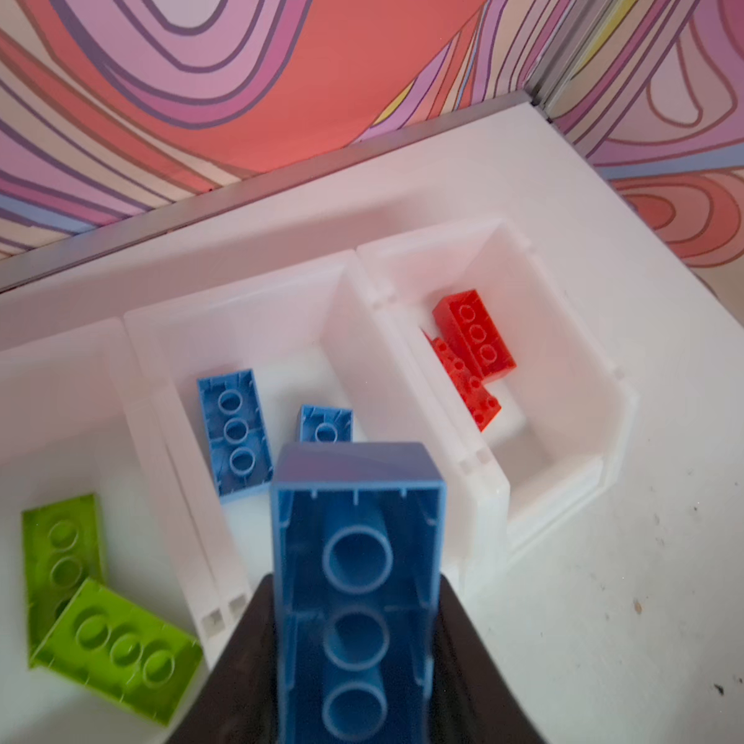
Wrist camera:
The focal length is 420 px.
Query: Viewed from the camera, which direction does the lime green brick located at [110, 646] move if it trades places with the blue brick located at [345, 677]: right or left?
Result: right
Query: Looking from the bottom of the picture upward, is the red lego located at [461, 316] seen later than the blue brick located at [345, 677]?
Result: yes
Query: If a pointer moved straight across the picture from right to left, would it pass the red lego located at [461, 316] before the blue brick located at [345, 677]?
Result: yes
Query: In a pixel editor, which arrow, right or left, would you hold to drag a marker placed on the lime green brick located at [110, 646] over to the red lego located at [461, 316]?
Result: right
